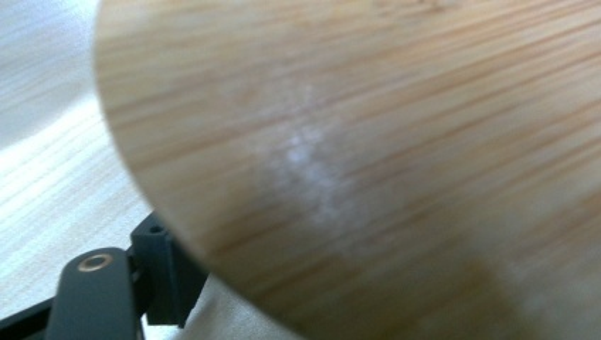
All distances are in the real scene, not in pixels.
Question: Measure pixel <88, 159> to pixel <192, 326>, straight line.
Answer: 9.8 cm

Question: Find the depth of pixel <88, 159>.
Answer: 15.5 cm

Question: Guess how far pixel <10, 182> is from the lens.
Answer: 14.7 cm

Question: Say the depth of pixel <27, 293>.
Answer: 12.6 cm

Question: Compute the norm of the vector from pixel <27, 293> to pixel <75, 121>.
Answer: 8.7 cm

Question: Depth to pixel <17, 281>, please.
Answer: 12.8 cm

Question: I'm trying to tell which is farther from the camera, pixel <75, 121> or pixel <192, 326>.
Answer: pixel <75, 121>

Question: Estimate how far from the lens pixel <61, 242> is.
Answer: 13.6 cm

